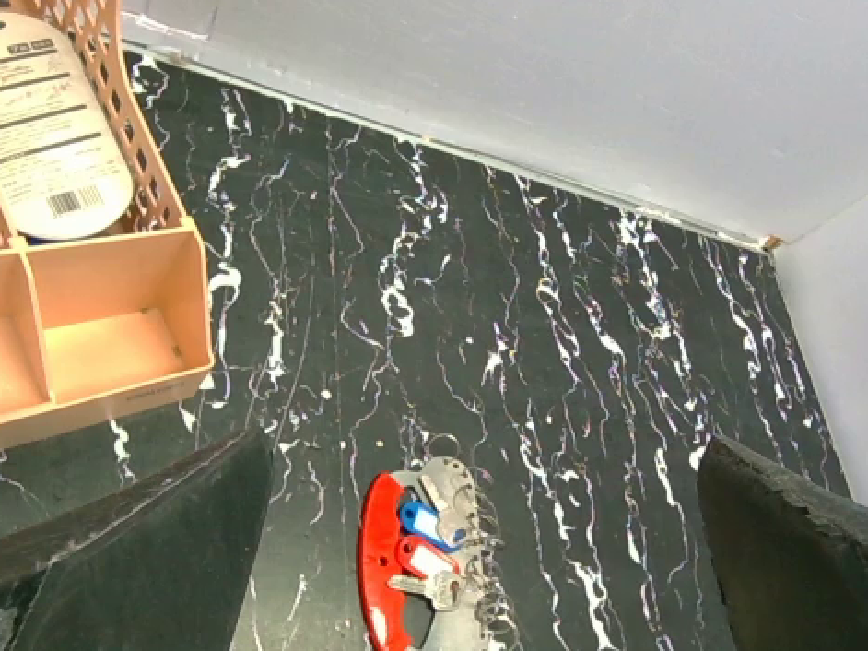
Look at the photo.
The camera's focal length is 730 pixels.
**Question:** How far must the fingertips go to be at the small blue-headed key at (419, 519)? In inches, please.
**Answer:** about 13 inches

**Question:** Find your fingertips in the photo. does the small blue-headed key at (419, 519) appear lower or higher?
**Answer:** lower

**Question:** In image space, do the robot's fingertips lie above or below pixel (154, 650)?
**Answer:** above

